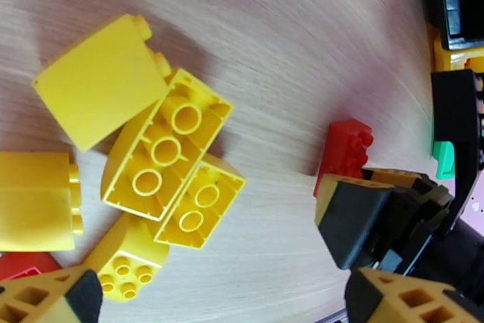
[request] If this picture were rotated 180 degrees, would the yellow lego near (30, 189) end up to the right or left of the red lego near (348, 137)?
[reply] Right
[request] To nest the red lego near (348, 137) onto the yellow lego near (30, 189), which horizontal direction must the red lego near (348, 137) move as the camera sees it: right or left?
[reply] Left
